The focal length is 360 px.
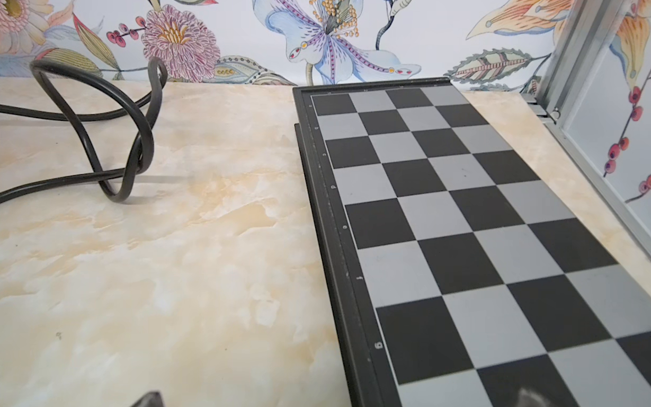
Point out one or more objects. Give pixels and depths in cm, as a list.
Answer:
- chessboard [448,239]: 20.6 cm

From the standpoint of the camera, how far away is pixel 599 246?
0.658 feet

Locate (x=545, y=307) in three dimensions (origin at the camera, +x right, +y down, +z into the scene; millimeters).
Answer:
(111, 49, 173)

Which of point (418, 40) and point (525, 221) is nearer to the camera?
point (525, 221)

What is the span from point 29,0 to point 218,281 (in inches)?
16.03

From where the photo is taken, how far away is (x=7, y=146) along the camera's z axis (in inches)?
13.23

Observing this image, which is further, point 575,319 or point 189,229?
point 189,229

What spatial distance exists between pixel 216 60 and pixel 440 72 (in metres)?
0.28

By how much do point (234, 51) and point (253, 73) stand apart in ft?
0.11

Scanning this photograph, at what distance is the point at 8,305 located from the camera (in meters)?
0.22

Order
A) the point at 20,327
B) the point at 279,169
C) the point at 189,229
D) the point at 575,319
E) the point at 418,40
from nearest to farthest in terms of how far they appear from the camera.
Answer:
the point at 575,319, the point at 20,327, the point at 189,229, the point at 279,169, the point at 418,40

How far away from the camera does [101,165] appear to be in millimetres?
314

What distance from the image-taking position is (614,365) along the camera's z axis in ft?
0.50

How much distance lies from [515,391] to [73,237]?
28.4 centimetres

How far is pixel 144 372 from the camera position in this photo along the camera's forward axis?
7.41 inches

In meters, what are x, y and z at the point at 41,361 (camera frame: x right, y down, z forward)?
(-0.150, 0.079, 0.193)

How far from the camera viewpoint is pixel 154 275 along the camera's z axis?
23.3cm

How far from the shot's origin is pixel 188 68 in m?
0.46
